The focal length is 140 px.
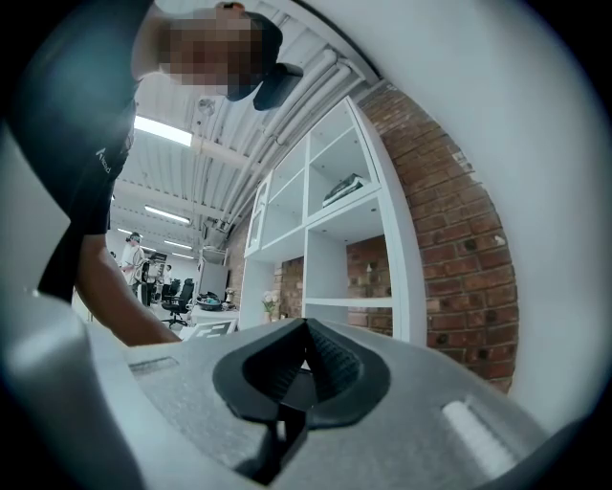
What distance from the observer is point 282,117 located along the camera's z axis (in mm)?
1122

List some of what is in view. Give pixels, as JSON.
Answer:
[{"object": "brick wall", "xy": [449, 250]}]

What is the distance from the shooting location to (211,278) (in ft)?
8.121

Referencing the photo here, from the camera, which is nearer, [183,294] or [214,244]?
[183,294]

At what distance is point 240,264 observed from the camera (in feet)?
7.700

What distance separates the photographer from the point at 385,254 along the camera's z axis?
57.2 centimetres

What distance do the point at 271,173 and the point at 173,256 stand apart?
525.7 cm

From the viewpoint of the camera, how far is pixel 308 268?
464 millimetres

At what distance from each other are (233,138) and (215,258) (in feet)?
9.748

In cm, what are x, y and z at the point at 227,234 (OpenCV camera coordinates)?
(-224.6, -24.3, 376.6)

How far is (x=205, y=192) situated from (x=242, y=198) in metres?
1.207

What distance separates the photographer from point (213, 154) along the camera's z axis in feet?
5.578

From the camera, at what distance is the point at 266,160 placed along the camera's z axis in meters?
1.617

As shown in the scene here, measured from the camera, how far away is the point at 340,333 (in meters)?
0.081

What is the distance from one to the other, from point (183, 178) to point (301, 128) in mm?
2632

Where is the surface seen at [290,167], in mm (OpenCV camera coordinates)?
(-124, -573, 1003)

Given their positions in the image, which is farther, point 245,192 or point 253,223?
point 245,192

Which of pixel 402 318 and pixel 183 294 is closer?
pixel 402 318
